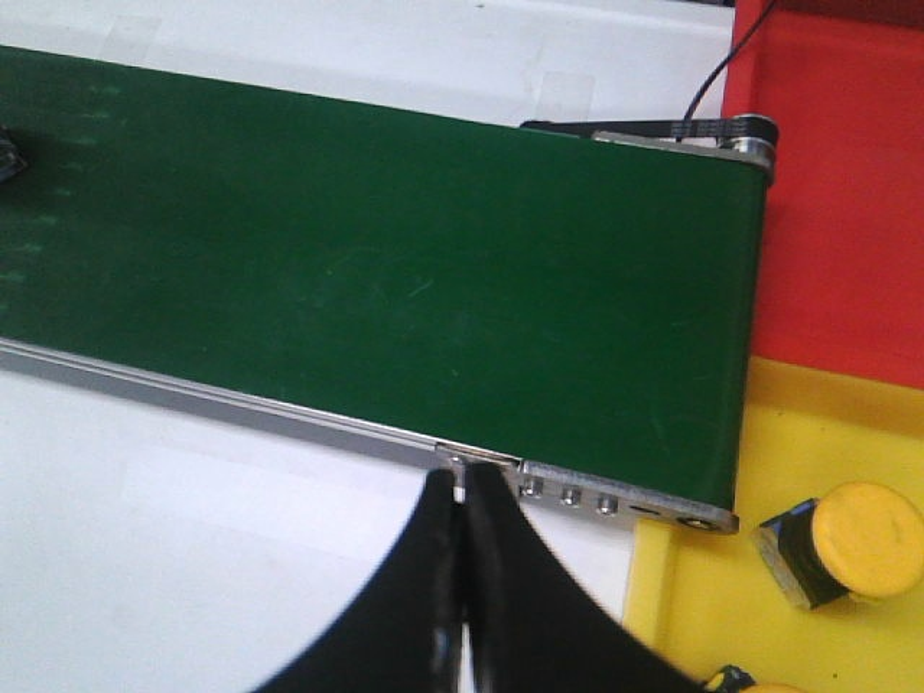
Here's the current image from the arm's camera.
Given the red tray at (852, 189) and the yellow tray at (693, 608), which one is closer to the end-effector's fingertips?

The yellow tray

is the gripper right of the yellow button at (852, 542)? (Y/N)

N

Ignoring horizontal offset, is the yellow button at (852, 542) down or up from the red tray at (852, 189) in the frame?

Down

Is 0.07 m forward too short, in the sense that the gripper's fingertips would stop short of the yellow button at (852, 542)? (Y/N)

Y

